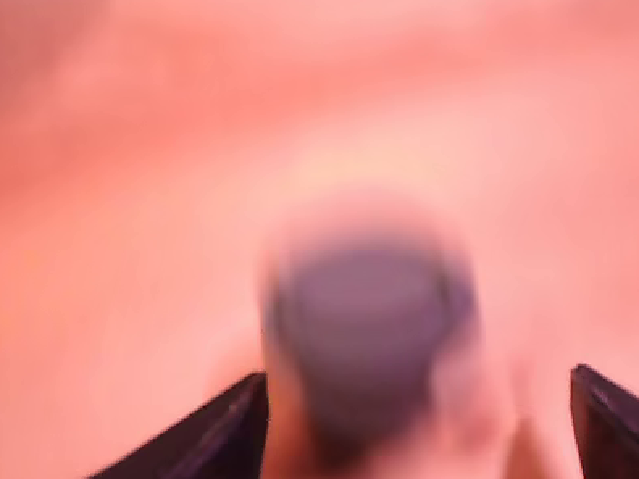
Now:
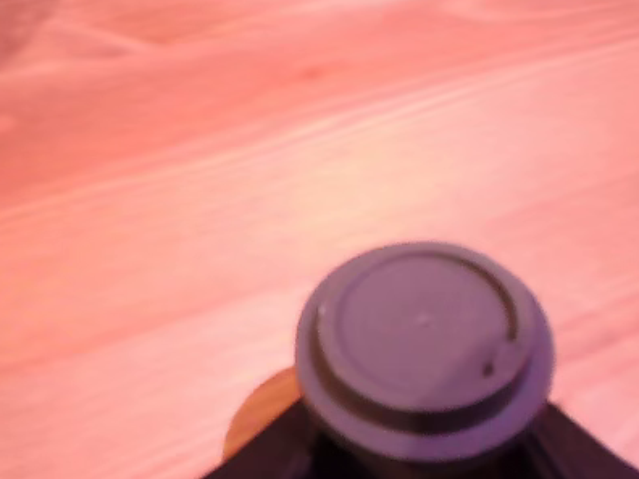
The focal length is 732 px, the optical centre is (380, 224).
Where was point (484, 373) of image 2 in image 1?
moved
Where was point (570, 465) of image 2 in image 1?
on the gripper
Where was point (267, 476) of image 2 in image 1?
on the gripper
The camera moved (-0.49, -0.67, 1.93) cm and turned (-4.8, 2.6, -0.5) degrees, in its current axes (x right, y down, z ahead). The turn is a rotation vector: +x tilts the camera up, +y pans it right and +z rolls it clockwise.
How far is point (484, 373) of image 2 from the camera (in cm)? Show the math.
In image 1: it moved, so can't triangulate
Depth by eye ≈ 8.4 cm
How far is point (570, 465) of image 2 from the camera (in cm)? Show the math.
In image 1: it moves with the camera, so can't triangulate
Depth by eye ≈ 9.3 cm
